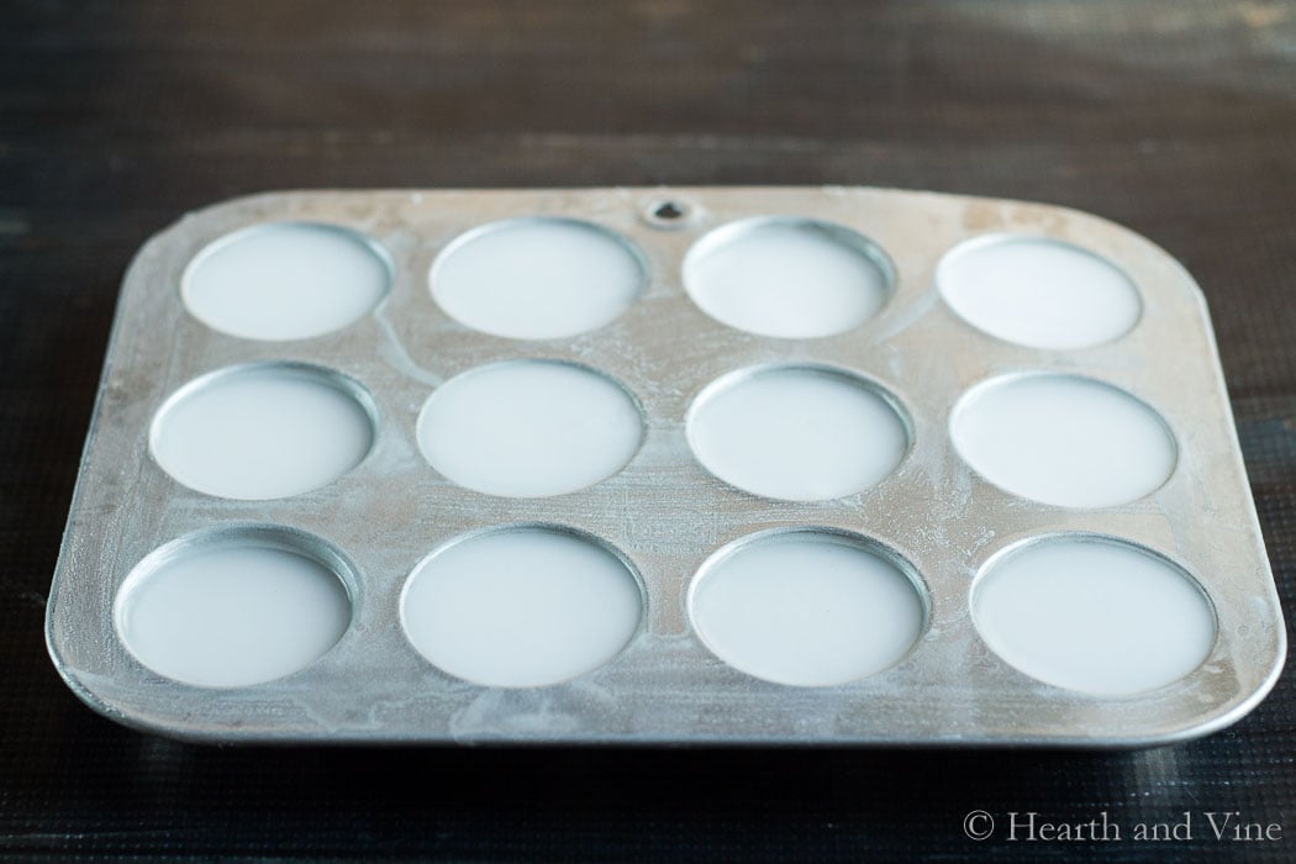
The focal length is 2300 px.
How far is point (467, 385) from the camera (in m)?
0.66
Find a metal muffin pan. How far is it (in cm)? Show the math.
Pixel: (664, 488)
Edge pixels: (83, 488), (1244, 496)
Apparent size = √((1244 − 83)² + (496 − 488)²) = 1161 px
Actual size ≈ 31.2 cm
Distance from the camera = focal length × actual size / apparent size = 2300 × 31.2 / 1161 = 61.8 cm
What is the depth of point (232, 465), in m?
0.64
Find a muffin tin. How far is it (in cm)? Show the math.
Pixel: (664, 478)
Edge pixels: (83, 469), (1244, 488)
Apparent size = √((1244 − 83)² + (488 − 469)²) = 1161 px
Actual size ≈ 31.9 cm
Distance from the camera = focal length × actual size / apparent size = 2300 × 31.9 / 1161 = 63.2 cm
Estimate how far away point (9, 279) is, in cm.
75.3
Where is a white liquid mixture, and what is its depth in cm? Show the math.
Pixel: (520, 606)
Edge pixels: (400, 611), (642, 604)
Apparent size = √((642 − 400)² + (611 − 604)²) = 242 px
Actual size ≈ 6.3 cm
Distance from the camera = focal length × actual size / apparent size = 2300 × 6.3 / 242 = 59.9 cm
